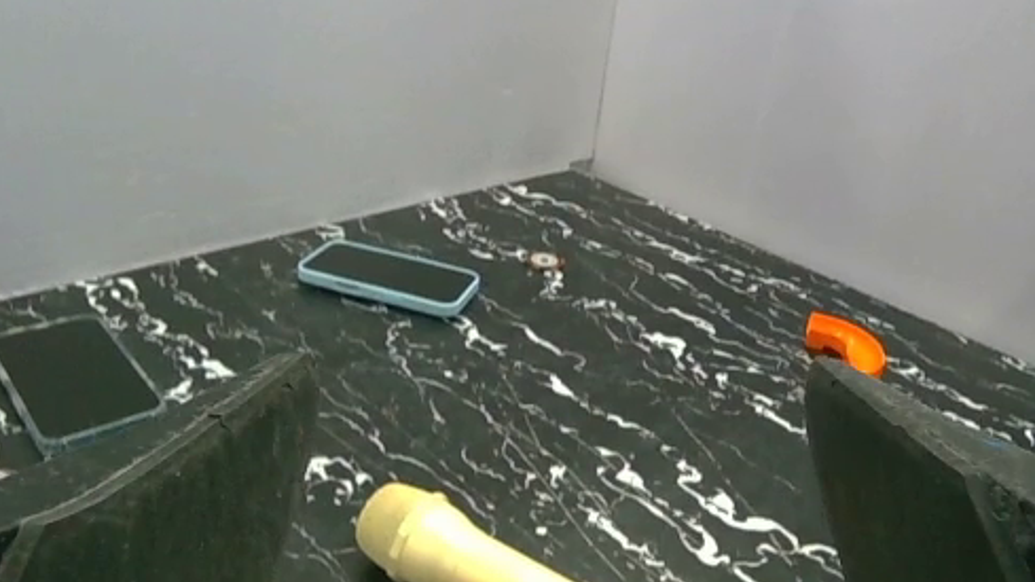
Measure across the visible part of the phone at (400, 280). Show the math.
True span ≈ 15.7 cm
Endpoints: (306, 258), (473, 297)
Span in pixels = sqrt((473 - 306)^2 + (297 - 258)^2) = 171 px
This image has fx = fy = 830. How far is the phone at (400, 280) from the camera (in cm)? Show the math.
Distance from the camera = focal length * true span / span in pixels = 830 * 15.7 / 171 = 76.2 cm
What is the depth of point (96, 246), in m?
0.690
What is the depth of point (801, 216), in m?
0.926
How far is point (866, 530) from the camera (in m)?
0.122
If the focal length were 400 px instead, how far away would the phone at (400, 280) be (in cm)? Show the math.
Distance from the camera = focal length * true span / span in pixels = 400 * 15.7 / 171 = 36.7 cm
